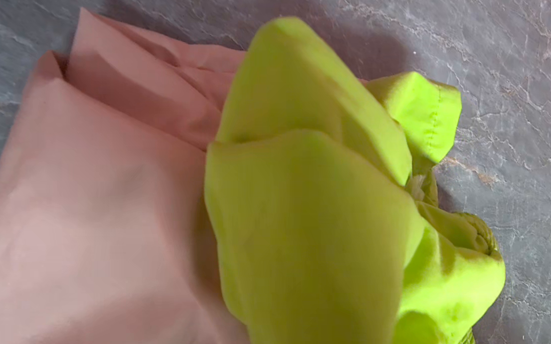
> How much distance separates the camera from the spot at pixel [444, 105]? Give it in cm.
about 21.4 cm
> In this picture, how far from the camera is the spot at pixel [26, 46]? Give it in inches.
about 7.4 in
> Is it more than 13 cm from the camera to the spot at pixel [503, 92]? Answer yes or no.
yes
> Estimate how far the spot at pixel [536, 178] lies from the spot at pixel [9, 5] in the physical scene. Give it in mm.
about 436 mm
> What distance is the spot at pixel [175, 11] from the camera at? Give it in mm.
about 206 mm
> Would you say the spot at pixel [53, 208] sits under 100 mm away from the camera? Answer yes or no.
no
